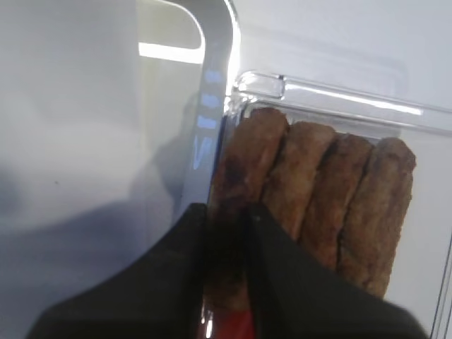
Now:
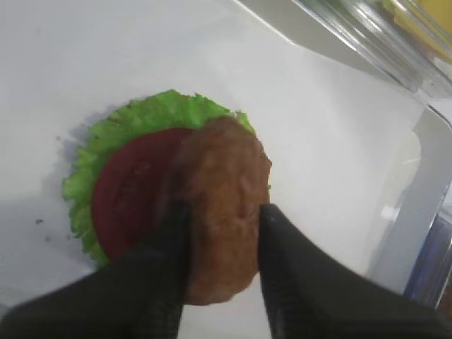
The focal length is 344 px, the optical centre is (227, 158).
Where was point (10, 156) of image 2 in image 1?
out of view
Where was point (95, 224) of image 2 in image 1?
out of view
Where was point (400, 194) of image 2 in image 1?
[182, 108]
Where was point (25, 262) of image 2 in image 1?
out of view
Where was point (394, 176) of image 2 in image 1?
[160, 86]
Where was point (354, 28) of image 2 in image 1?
out of view
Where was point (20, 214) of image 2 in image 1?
out of view
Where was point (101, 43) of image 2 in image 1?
out of view
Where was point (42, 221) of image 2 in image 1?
out of view
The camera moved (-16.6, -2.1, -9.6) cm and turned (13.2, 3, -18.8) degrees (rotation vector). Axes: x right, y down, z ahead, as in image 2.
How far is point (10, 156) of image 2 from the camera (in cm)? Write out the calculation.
Match in image 1: out of view, so can't triangulate
Depth: about 18.7 cm
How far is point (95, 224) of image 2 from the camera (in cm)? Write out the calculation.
Match in image 1: out of view, so can't triangulate
Depth: about 16.9 cm
